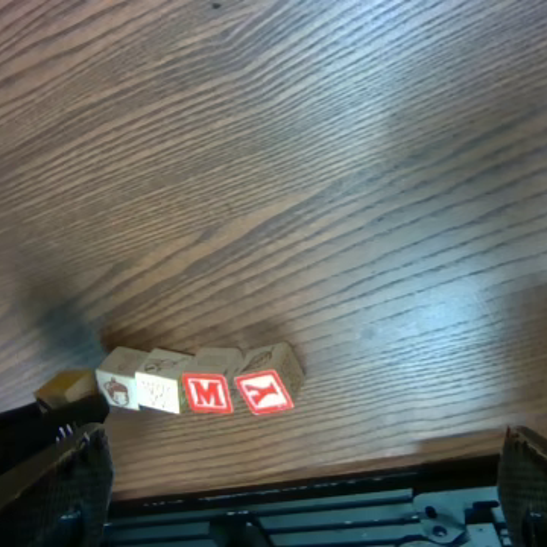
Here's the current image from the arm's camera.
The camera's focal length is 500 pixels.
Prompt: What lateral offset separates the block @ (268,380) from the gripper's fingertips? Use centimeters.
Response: 2.2 cm left

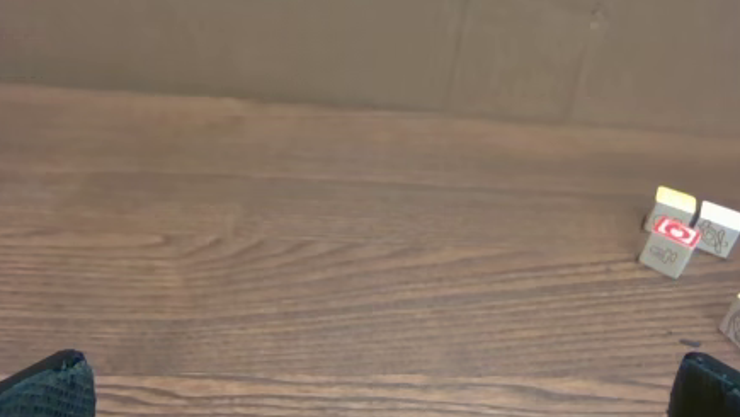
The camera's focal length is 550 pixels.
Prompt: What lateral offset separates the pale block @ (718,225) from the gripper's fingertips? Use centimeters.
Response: 27.1 cm right

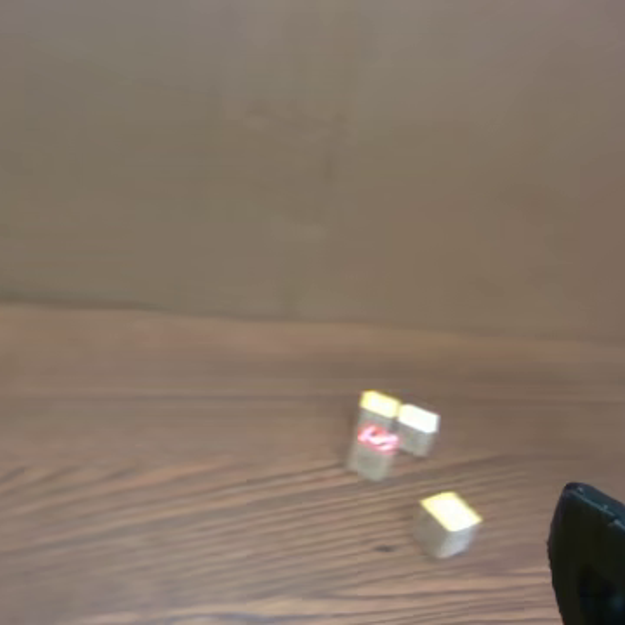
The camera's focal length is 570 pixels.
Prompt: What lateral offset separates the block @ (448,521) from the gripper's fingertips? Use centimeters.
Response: 14.0 cm right

